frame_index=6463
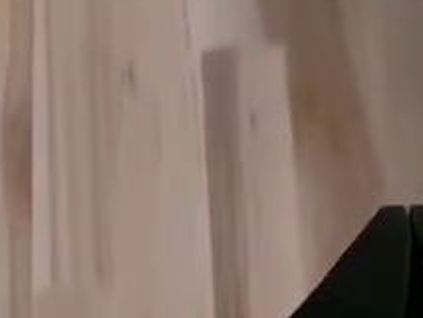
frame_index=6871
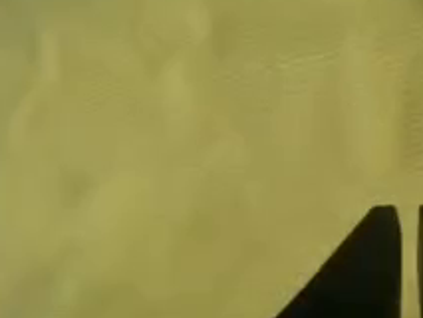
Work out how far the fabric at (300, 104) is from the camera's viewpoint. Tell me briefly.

167 millimeters.

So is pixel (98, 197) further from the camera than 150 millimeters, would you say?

yes

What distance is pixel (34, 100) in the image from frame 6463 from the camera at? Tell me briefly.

Maybe 353 millimeters.

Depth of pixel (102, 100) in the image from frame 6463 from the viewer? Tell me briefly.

Around 347 millimeters.

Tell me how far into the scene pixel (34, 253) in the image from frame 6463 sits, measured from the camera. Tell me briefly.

Approximately 340 millimeters.

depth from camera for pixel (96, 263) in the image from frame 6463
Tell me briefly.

Estimated at 333 millimeters.

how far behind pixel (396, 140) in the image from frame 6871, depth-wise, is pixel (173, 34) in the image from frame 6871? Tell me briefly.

Around 35 millimeters deeper.

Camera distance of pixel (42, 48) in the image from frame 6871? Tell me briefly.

Pixel (42, 48) in the image from frame 6871 sits about 213 millimeters away.

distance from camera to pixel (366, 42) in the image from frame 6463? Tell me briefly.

324 millimeters from the camera.

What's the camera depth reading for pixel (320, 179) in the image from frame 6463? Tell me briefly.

About 318 millimeters from the camera.

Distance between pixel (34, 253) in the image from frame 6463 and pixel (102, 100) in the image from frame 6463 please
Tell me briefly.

Roughly 81 millimeters in a straight line.

